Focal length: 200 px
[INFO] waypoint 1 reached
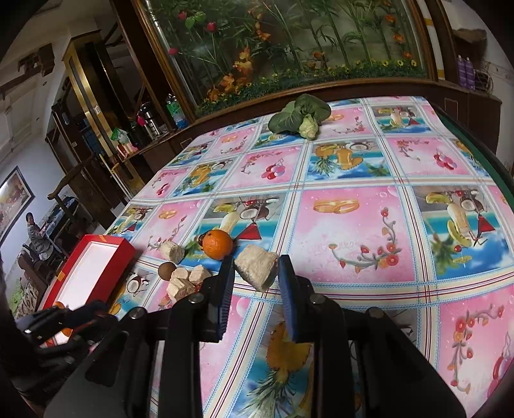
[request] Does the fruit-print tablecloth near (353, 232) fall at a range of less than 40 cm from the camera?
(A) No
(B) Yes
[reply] B
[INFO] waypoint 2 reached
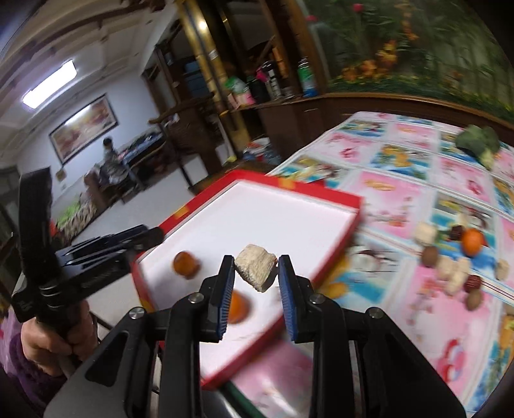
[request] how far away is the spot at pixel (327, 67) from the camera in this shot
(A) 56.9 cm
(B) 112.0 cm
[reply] B
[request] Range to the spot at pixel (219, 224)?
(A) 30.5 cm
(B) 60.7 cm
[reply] A
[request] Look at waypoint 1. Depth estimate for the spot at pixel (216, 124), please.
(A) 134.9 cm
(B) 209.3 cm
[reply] A
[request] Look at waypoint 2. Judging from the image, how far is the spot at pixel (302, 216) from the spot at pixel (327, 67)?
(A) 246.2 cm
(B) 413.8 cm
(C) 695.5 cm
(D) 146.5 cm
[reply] D
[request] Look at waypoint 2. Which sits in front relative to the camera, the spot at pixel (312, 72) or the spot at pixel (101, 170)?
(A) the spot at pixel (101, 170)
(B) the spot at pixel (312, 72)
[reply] B
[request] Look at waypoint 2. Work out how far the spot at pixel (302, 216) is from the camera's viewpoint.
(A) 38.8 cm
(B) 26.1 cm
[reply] B
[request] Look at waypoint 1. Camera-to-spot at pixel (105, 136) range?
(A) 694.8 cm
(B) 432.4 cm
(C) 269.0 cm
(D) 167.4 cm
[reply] D
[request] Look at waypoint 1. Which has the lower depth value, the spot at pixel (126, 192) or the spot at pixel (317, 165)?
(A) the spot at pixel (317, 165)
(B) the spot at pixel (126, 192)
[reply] A
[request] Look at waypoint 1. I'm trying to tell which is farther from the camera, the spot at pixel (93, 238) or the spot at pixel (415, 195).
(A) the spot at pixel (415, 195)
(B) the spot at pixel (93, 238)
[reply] B
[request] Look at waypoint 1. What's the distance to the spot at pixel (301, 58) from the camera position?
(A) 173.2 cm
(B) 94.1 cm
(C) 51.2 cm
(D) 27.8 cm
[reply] B
